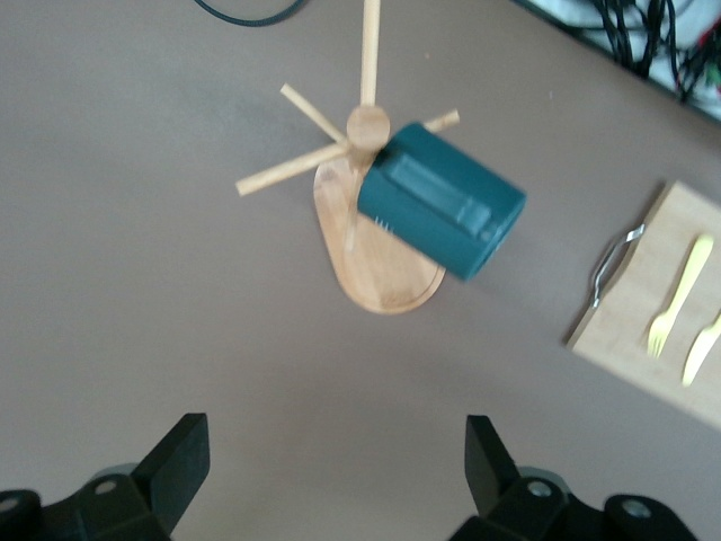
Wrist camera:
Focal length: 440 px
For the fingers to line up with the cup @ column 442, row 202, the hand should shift 5.8 centimeters right.
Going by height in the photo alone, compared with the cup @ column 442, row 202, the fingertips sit lower.
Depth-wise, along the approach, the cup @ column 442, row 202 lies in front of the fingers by 11.1 centimeters.
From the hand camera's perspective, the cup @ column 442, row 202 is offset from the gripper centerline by 9.7 centimeters up.
